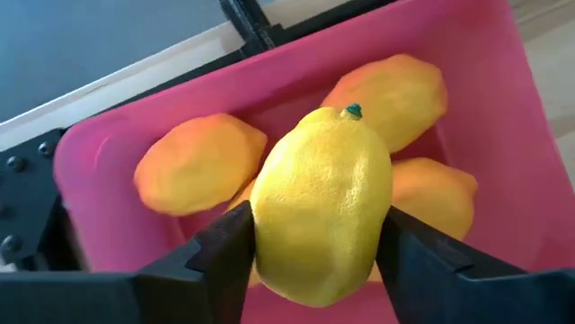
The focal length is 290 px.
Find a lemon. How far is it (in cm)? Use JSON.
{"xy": [320, 198], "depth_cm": 8.3}
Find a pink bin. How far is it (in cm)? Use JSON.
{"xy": [490, 139], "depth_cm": 13.5}
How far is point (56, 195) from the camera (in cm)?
15.4
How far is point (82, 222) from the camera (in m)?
0.120
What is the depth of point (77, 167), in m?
0.121
